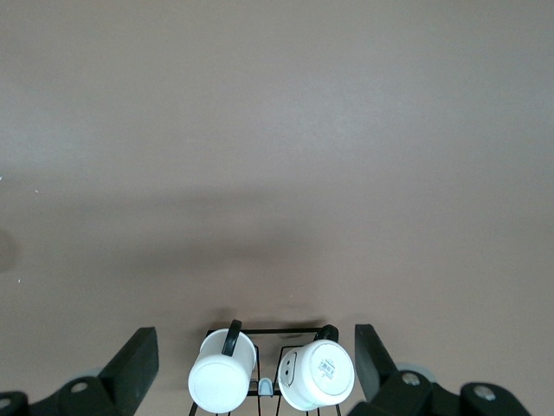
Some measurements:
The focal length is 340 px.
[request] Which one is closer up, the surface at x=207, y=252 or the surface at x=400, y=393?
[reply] The surface at x=400, y=393, by the look of it.
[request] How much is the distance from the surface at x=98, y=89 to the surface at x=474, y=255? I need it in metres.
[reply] My estimate is 0.705 meters.
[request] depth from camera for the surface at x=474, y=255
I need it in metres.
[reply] The camera is 0.592 meters from the surface at x=474, y=255.
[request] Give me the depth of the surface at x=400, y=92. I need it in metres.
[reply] About 0.543 meters from the camera.
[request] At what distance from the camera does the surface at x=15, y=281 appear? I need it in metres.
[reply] About 0.611 meters.
